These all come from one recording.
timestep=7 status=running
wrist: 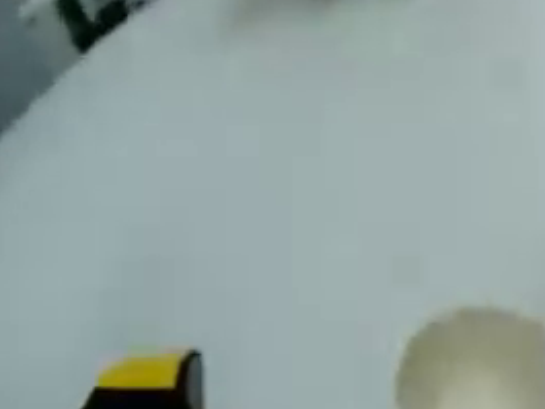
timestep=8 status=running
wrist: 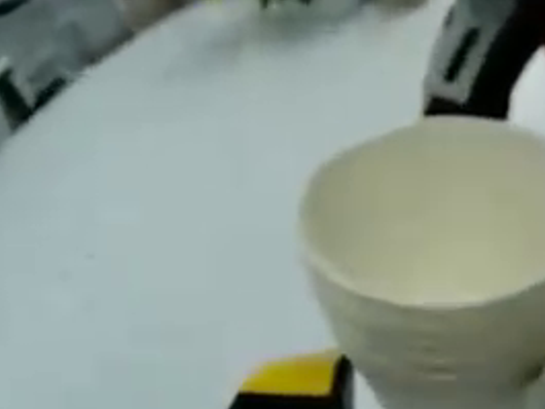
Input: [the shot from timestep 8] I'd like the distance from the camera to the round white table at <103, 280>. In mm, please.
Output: 365 mm
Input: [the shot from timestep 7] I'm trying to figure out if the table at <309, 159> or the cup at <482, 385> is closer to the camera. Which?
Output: The cup
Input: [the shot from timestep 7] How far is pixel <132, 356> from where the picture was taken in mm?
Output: 367 mm
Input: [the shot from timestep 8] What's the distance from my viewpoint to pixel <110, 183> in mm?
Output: 494 mm
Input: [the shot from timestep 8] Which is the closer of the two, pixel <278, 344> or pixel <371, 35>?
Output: Pixel <278, 344>
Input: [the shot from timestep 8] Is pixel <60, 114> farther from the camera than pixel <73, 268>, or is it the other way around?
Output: Pixel <60, 114>
